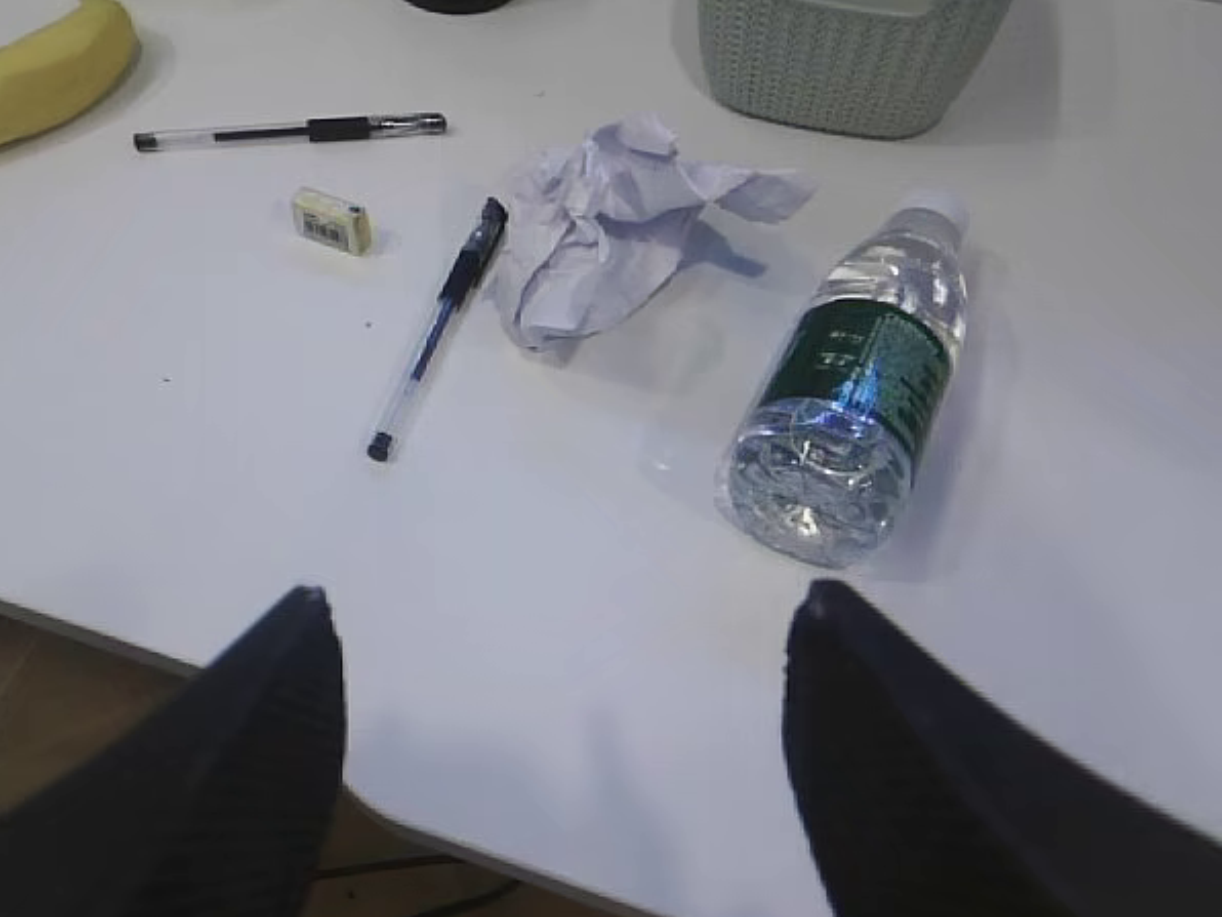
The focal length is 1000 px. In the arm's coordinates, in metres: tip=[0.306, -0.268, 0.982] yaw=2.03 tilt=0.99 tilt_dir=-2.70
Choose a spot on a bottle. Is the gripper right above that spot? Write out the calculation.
Bottle: at (851, 384)
Where the gripper would land: (530, 866)
Gap right in the picture ≈ 0.108 m
Gap up in the picture ≈ 0.142 m
Picture right, in the arm's axes = (cos(yaw), sin(yaw)) = (cos(2.03), sin(2.03)) = (-0.443, 0.896)
Picture up, in the arm's axes = (-sin(yaw), cos(yaw)) = (-0.896, -0.443)
Move = gap right * picture right + gap up * picture up = 0.108 * (-0.443, 0.896) + 0.142 * (-0.896, -0.443) = (-0.175, 0.034) m
New position = tip + move = (0.306, -0.268) + (-0.175, 0.034) = (0.131, -0.234) m
Length of the move = sqrt((-0.175)^2 + 0.034^2) = 0.178 m
Lined up (within 0.02 m)? 0.178 >= 0.02, so no
